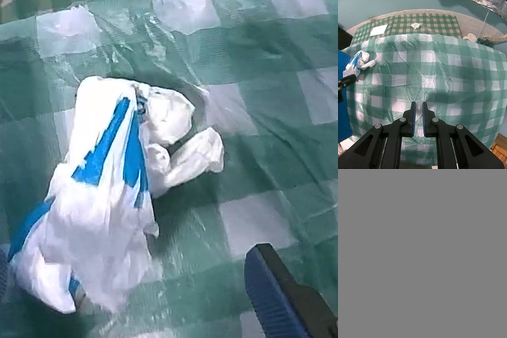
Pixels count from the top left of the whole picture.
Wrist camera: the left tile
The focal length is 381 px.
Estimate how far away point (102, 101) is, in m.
0.152
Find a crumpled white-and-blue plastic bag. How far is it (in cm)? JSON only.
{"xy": [101, 200], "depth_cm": 13.3}
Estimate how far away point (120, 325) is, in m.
0.174
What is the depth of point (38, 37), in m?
0.193
